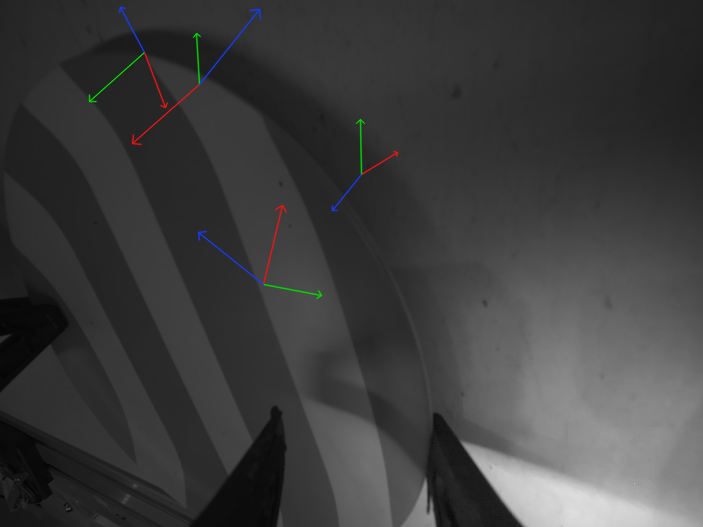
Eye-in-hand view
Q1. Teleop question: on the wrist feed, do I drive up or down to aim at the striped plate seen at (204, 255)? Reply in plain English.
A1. Should be up.

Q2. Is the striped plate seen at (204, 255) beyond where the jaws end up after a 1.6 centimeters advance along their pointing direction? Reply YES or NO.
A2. YES

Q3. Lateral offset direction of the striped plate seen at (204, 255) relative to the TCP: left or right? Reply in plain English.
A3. Looks like left.

